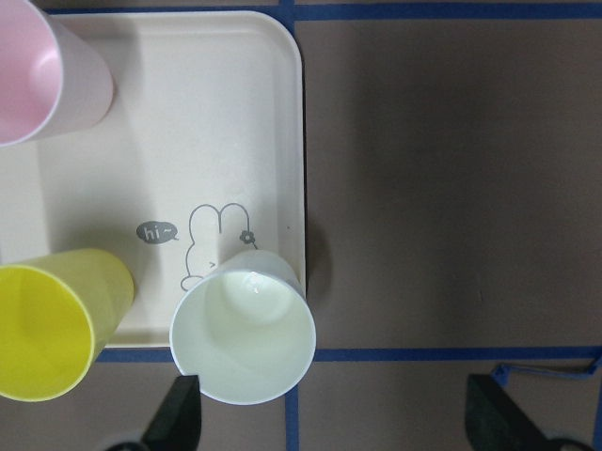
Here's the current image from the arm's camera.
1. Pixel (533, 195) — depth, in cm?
30.2 centimeters
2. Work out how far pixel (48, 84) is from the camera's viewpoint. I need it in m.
0.281 meters
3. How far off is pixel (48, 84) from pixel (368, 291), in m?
0.256 meters
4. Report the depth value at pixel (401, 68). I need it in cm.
28.6 centimeters
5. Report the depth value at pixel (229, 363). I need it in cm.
26.5 centimeters
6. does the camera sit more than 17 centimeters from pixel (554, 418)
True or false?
true
